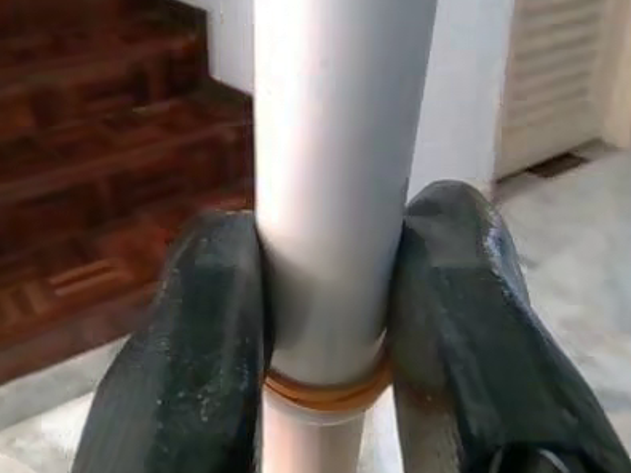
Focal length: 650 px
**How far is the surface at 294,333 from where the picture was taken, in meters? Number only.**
0.094

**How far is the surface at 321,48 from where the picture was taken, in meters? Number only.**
0.069

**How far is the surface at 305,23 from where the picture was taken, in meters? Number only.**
0.068

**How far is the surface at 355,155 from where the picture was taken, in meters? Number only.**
0.076

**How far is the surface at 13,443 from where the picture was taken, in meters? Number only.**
1.064

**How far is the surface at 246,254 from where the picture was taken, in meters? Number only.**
0.085

